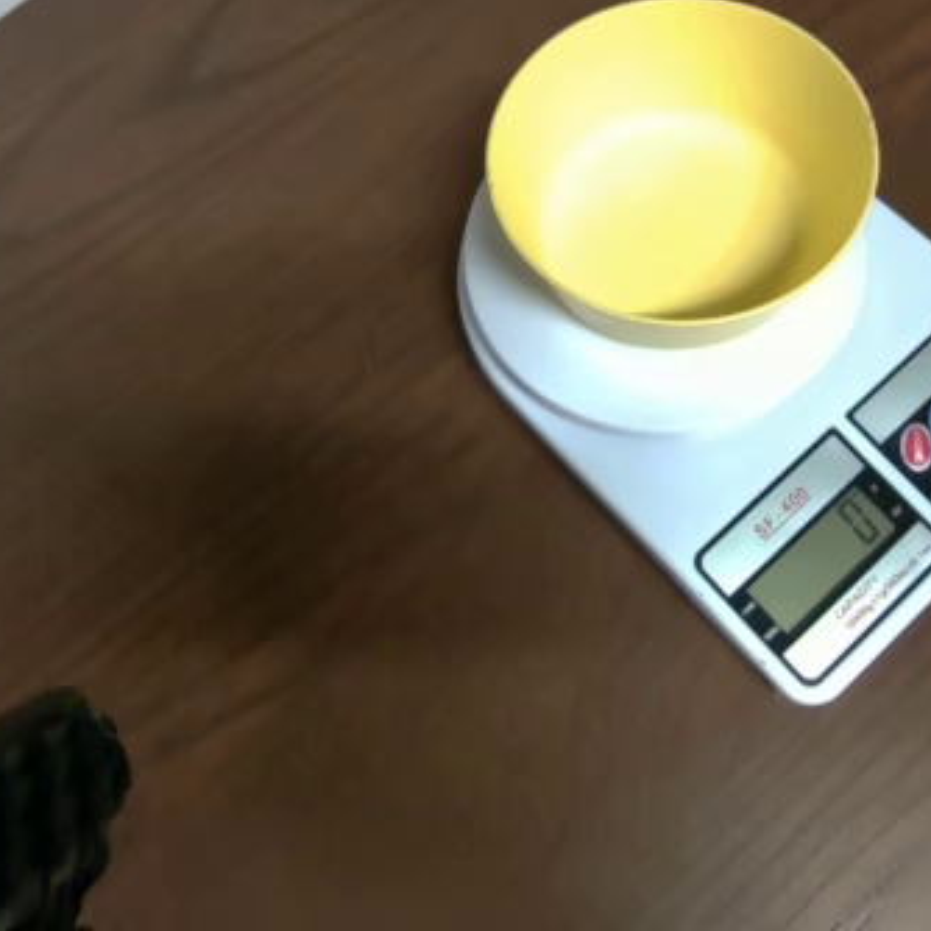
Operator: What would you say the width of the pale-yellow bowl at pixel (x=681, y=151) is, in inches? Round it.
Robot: Somewhere near 5 in.
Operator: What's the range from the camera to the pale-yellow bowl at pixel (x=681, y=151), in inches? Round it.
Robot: 13 in, roughly.
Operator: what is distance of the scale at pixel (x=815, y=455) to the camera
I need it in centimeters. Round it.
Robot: 30 cm from the camera.
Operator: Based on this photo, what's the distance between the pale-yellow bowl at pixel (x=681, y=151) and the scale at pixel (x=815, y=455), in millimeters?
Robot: The distance is about 118 mm.
